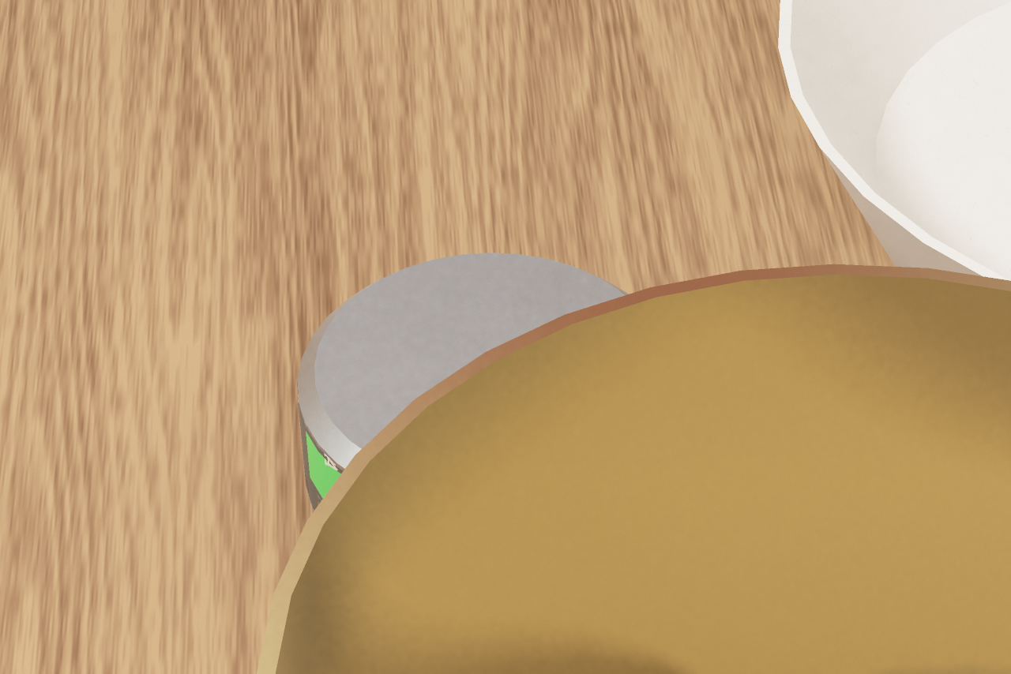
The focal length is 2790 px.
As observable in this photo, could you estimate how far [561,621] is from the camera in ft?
1.809

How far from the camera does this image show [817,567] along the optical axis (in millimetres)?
563

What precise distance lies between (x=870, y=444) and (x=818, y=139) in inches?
5.47

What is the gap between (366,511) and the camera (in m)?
0.484

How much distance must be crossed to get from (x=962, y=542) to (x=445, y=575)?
4.21 inches

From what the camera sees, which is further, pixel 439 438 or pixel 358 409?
pixel 358 409

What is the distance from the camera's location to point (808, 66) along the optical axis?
2.291ft

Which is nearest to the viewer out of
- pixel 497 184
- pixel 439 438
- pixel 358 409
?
pixel 439 438

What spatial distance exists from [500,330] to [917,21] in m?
0.191

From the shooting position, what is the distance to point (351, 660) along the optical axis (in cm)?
49.5

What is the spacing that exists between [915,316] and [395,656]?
0.378ft

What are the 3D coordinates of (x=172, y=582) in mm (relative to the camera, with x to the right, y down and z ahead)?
(-74, 55, 618)

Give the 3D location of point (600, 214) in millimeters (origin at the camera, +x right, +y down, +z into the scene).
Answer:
(24, -31, 714)

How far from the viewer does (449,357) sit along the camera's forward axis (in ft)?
2.035

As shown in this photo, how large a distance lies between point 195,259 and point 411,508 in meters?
0.220

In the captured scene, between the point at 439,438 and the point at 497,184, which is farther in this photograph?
the point at 497,184

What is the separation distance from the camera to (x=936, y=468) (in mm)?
542

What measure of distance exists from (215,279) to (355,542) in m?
0.225

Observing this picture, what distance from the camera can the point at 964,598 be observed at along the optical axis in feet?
1.841

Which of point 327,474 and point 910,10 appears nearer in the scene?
point 327,474

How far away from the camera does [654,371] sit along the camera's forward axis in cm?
52.2

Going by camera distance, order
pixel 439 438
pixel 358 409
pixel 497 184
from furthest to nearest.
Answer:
pixel 497 184 → pixel 358 409 → pixel 439 438

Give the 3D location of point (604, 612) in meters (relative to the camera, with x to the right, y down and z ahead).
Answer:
(0.020, 0.055, 0.556)
